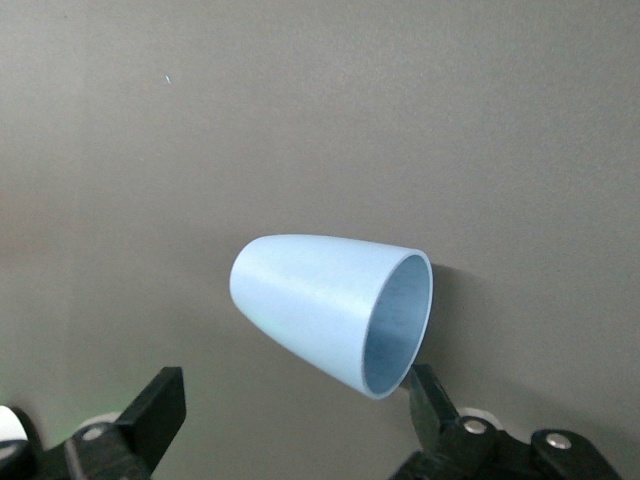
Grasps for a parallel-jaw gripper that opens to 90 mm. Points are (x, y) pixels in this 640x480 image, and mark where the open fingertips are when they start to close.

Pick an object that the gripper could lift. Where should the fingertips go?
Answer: [[306, 364], [329, 218]]

